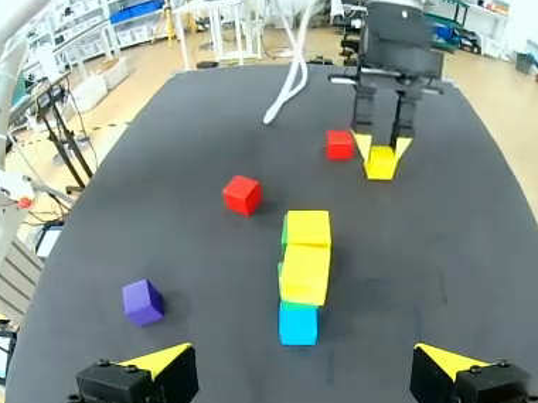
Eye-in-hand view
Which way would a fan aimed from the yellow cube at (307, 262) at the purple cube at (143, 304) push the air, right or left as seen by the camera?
left
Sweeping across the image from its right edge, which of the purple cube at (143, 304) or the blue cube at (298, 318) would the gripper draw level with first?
the blue cube
